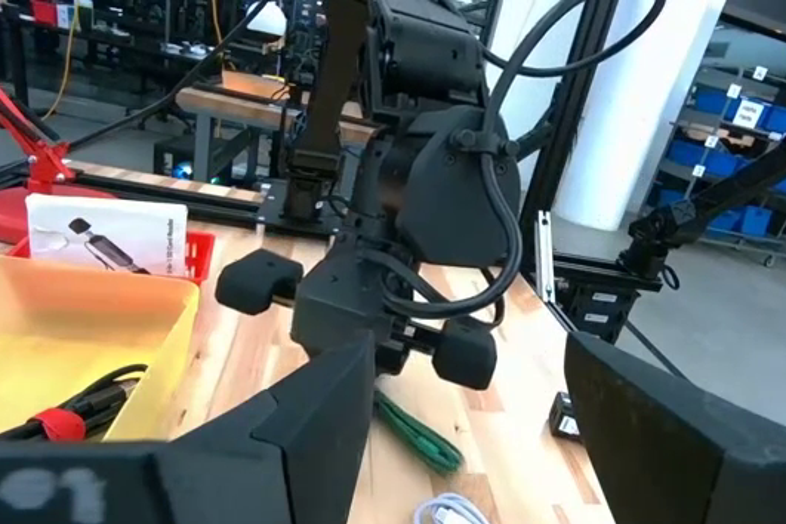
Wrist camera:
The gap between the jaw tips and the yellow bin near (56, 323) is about 43.0 cm.
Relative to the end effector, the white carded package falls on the left.
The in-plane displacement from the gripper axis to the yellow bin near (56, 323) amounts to 32.1 cm left and 12.0 cm down.
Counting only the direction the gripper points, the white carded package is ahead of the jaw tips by 30.8 cm.
